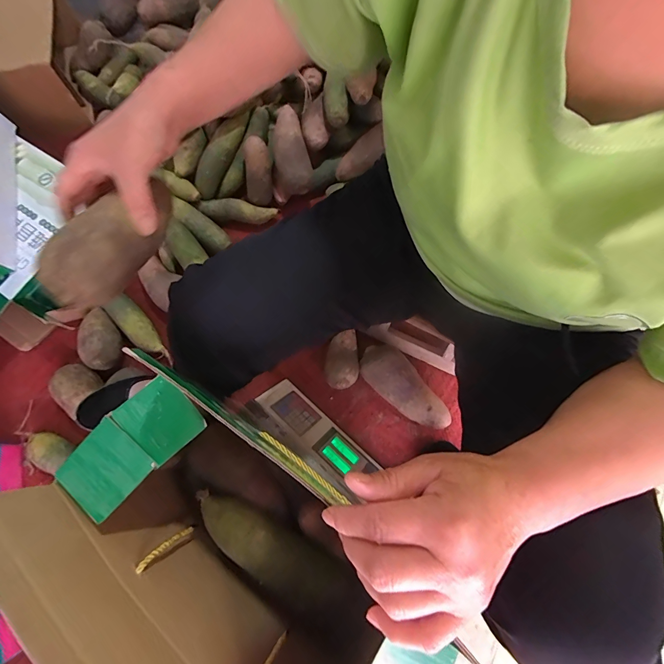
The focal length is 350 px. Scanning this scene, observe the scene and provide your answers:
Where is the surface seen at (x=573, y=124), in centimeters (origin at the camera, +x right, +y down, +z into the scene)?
(11.3, -9.7, 16.3)

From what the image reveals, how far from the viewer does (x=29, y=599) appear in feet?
0.80

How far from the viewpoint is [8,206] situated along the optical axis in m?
0.69

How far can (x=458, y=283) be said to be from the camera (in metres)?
0.33

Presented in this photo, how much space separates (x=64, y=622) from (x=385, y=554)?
24.6 centimetres

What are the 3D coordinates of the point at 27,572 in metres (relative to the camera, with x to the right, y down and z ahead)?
(-0.220, 0.174, 0.251)

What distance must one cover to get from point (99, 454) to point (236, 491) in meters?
0.18

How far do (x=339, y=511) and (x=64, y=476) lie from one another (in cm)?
27.0

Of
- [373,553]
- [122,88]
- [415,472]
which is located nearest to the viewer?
[373,553]

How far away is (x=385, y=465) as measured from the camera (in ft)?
2.09

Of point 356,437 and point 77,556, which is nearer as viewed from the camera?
point 77,556

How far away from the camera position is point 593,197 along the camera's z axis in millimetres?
200

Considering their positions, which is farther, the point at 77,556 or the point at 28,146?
the point at 28,146

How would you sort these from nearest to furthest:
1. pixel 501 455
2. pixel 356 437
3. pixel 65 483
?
pixel 501 455 → pixel 65 483 → pixel 356 437

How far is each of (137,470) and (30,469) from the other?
52.6 centimetres

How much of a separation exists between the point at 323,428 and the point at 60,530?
422mm

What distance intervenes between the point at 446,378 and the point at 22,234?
2.919 ft

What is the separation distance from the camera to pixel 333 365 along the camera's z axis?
663 millimetres

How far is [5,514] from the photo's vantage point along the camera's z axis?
0.856 ft

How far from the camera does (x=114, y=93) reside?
83.4 centimetres

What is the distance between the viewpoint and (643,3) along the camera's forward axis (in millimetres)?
140

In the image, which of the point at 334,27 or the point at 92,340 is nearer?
the point at 334,27

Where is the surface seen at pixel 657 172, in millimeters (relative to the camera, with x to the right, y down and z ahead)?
(164, -80, 175)
